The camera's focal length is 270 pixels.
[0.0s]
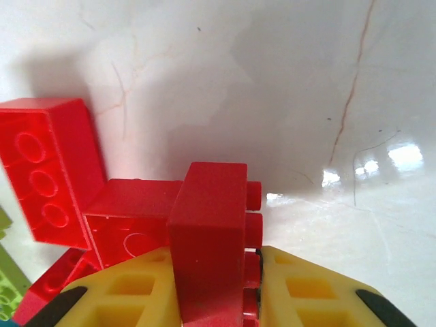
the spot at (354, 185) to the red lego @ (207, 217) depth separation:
1.4 inches
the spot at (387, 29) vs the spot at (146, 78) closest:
the spot at (387, 29)
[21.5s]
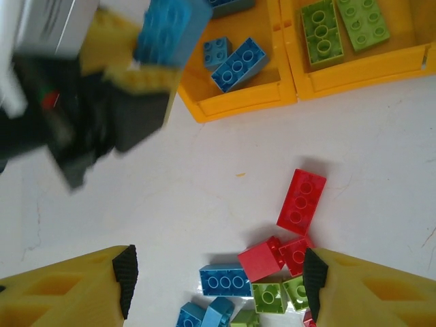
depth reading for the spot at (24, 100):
4.9 inches
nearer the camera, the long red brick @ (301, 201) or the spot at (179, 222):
the long red brick @ (301, 201)
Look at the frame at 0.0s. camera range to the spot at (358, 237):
4.4 inches
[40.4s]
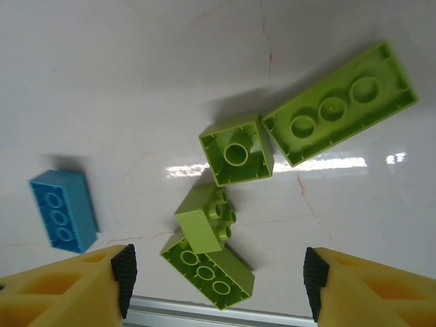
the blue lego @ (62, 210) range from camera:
7.9 inches
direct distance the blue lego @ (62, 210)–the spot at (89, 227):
1.0 inches
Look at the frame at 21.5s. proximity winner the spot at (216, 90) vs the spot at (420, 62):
the spot at (420, 62)
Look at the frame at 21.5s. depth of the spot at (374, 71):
9.3 inches
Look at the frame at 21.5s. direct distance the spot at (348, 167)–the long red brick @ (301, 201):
2.4 inches
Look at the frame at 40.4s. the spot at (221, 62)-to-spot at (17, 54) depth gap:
1.3 inches
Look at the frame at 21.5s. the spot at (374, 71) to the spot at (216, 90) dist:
6.9 inches
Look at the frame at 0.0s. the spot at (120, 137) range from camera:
4.6 inches
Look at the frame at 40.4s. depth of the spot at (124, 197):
8.1 inches
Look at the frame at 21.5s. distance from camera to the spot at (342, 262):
3.1 inches
